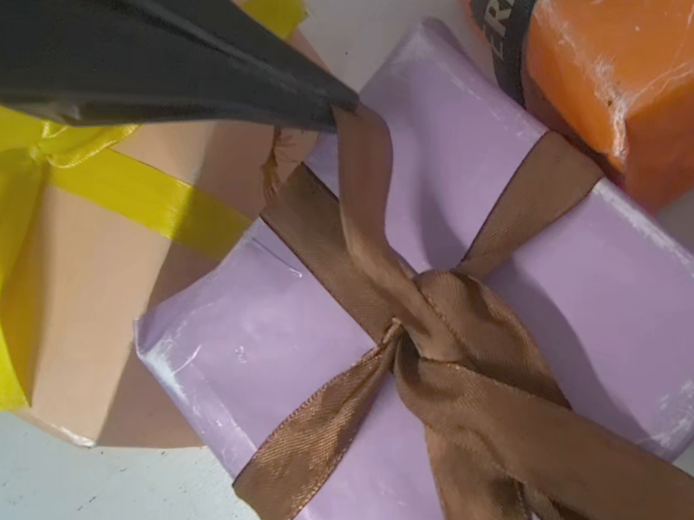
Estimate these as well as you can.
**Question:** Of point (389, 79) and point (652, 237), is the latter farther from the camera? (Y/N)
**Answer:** N

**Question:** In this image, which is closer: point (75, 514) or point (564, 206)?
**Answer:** point (564, 206)

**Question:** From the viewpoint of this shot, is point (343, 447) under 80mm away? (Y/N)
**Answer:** N

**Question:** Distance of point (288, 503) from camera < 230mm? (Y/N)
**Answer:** Y

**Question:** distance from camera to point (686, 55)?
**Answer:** 147mm

